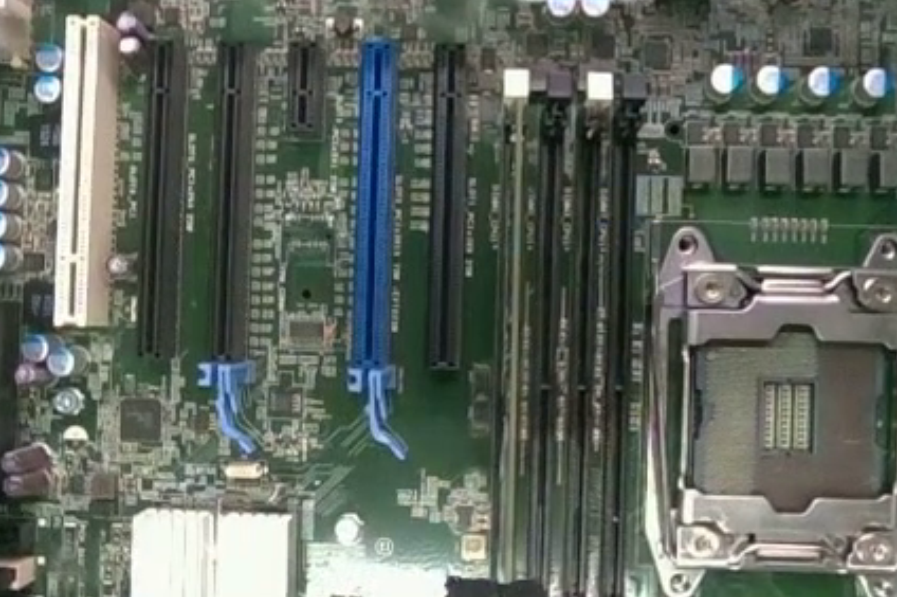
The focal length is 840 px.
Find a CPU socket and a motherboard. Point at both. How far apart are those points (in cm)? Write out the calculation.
CPU socket: at (790, 430), depth ≈ 23.0 cm
Motherboard: at (570, 244), depth ≈ 23.4 cm
Gap across the image ≈ 8.0 cm
Depth gap = 23.4 - 23.0 = 0.4 cm
Total distance = √(gap across the image² + depth gap²) = √(8.0² + 0.4²) = 8.0 cm
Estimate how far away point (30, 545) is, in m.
0.239
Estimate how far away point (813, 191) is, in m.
0.233
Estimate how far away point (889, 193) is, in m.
0.232
